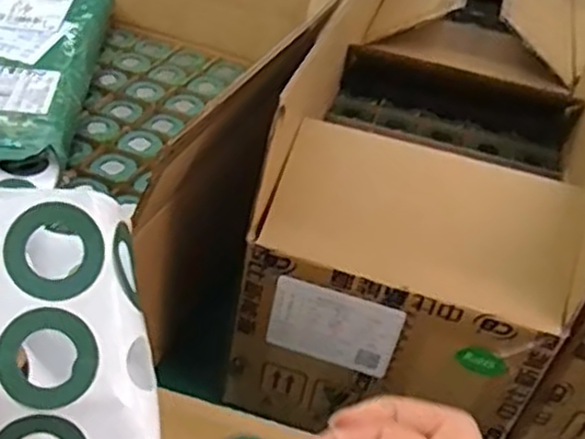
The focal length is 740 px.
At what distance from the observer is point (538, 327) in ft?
1.44

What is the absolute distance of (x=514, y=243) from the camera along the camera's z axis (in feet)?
1.53

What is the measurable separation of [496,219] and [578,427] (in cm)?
16.9

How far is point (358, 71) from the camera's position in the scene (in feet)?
2.13

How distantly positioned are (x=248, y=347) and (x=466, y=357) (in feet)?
0.47

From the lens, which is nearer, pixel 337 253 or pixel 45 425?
pixel 45 425

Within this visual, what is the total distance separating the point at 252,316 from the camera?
19.36 inches

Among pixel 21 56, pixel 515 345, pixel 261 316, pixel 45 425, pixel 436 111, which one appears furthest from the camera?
pixel 436 111

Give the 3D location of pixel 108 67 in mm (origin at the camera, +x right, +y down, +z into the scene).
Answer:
(-158, -130, 628)

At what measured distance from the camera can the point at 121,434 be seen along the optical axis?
8.95 inches

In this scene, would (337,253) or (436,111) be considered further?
(436,111)

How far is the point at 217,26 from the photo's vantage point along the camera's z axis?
669 millimetres

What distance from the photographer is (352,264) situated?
456 millimetres

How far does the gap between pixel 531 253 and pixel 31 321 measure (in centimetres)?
32.9

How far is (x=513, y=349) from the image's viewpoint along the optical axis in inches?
17.61

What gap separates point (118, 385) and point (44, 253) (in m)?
0.06

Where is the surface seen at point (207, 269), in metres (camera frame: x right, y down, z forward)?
(-0.066, 0.039, 0.560)

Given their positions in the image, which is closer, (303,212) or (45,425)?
(45,425)

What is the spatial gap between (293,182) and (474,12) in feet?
1.52

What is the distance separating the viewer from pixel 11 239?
22.5cm

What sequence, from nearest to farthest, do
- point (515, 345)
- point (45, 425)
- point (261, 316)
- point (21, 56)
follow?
point (45, 425)
point (515, 345)
point (261, 316)
point (21, 56)

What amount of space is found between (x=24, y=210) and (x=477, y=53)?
57.9 centimetres

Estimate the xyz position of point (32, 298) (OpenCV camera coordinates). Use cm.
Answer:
(-8.2, 2.5, 22.2)
